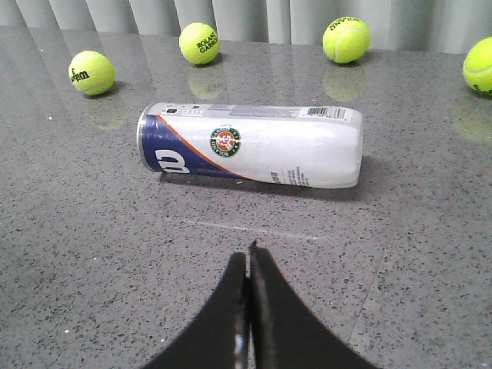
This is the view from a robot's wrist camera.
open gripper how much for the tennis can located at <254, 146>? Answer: About 7.1 cm.
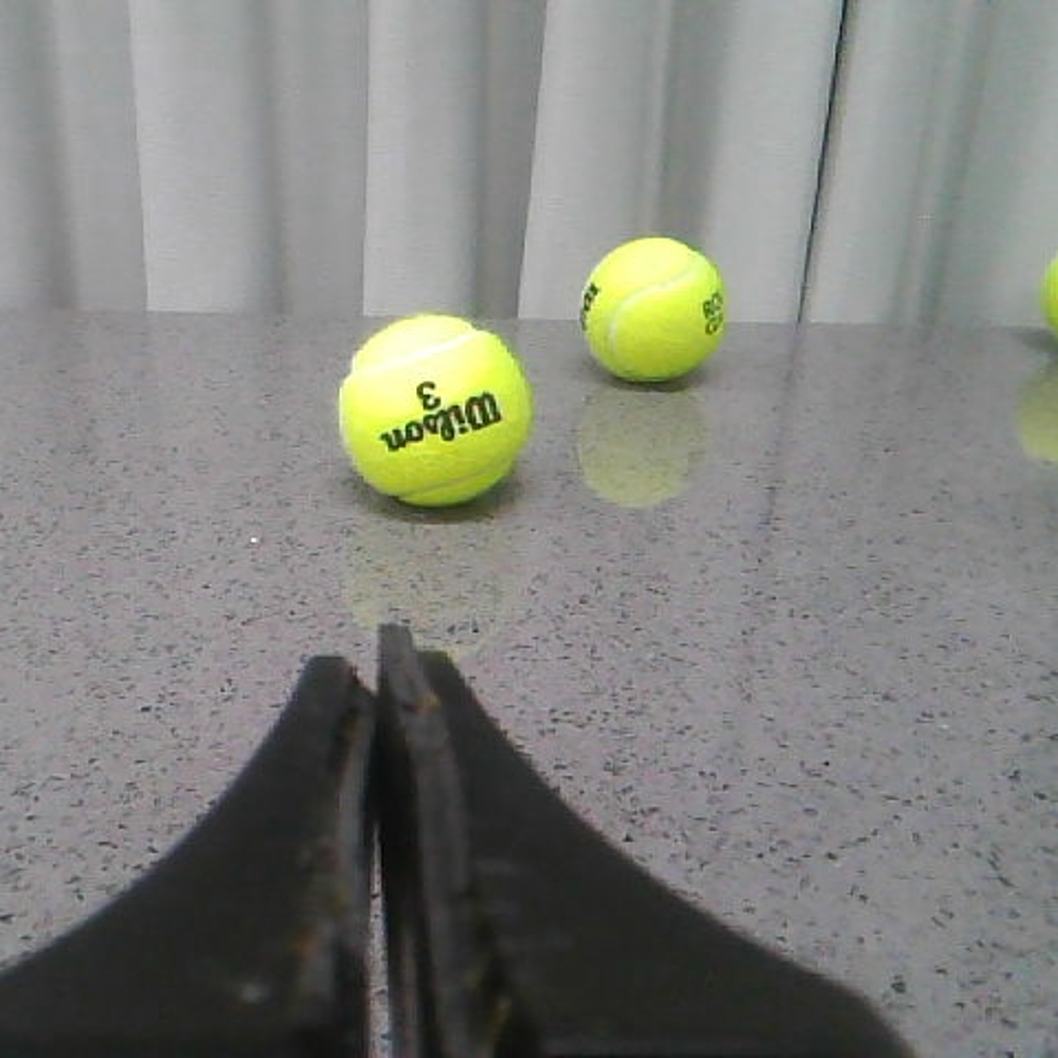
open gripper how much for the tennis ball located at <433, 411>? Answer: About 7.1 cm.
